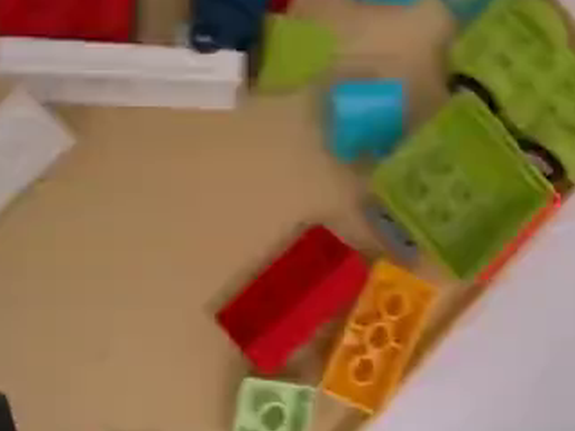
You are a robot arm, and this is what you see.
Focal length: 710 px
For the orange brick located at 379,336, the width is 36 mm.
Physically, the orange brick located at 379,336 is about 65 mm in length.
